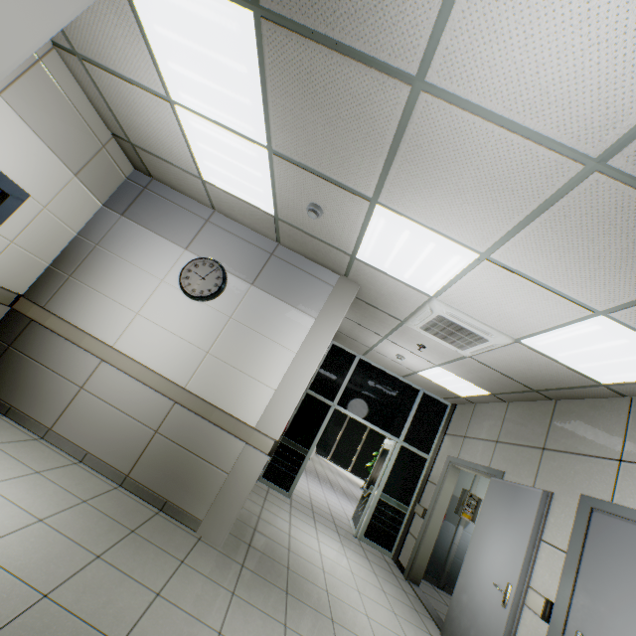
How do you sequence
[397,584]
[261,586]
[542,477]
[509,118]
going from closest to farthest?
[509,118], [261,586], [542,477], [397,584]

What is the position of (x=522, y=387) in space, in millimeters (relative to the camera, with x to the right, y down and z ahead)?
(2855, 965, 4445)

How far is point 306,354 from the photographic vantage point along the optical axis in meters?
3.84

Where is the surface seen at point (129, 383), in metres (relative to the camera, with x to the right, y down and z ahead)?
(-2.15, 0.74, 3.64)

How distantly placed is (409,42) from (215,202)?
3110 millimetres

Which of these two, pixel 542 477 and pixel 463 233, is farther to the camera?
pixel 542 477

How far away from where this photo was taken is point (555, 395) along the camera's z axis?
4160 mm

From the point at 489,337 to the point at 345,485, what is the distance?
10967mm

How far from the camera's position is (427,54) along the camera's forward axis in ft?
5.16

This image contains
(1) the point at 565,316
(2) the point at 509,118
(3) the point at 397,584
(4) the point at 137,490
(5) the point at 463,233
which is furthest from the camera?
(3) the point at 397,584

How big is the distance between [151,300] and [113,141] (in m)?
2.03

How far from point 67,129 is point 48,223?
1.06 m

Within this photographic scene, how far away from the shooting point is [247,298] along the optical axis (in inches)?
158

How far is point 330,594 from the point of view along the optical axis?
3.52 m

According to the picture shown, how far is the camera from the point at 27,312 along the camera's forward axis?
3.73 meters

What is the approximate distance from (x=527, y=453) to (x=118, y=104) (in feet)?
20.9

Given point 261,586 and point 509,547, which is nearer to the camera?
point 261,586

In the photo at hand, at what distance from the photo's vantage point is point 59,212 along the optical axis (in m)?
3.75

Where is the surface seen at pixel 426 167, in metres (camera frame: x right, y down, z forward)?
(0.73, -1.00, 2.12)

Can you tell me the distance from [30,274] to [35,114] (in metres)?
1.77

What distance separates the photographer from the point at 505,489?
13.3 ft

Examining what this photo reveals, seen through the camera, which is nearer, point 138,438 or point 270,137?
point 270,137

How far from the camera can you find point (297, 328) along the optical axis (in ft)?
13.0
